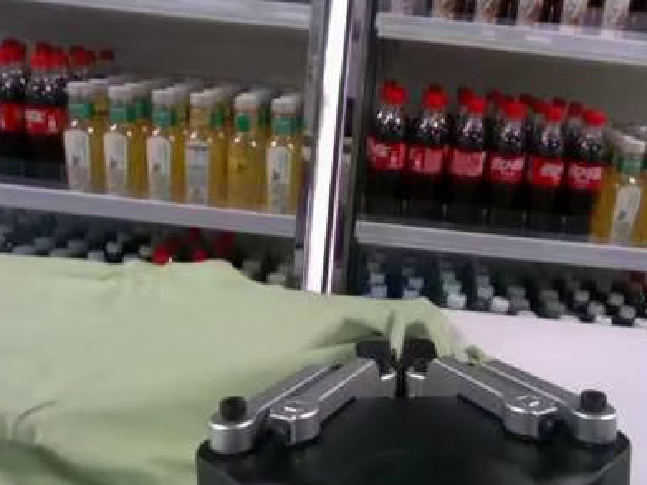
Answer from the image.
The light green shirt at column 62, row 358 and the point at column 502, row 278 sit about 1.02 m from each other.
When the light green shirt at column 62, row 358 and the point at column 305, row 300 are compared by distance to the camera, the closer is the light green shirt at column 62, row 358.
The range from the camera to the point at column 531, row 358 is 0.38 m.
